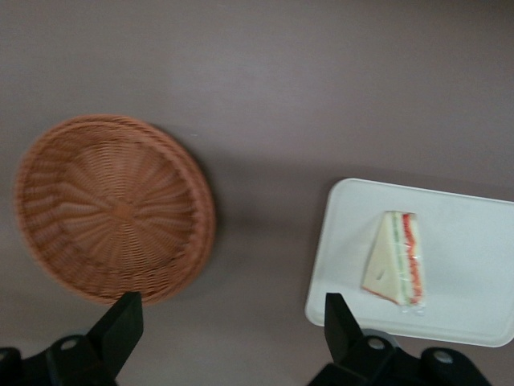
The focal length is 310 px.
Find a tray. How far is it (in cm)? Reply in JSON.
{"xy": [473, 233], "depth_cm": 50.8}
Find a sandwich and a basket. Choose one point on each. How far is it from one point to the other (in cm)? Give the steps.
Sandwich: at (396, 260), depth ≈ 46.1 cm
Basket: at (112, 207), depth ≈ 49.0 cm
Offset across the image ≈ 44.1 cm
Depth offset = 49.0 - 46.1 = 2.9 cm
Distance = √(offset across the image² + depth offset²) = √(44.1² + 2.9²) = 44.2 cm
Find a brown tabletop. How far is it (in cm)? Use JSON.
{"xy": [265, 96], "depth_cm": 46.0}
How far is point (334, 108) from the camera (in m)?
0.464
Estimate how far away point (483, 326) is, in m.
0.551
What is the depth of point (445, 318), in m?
0.547
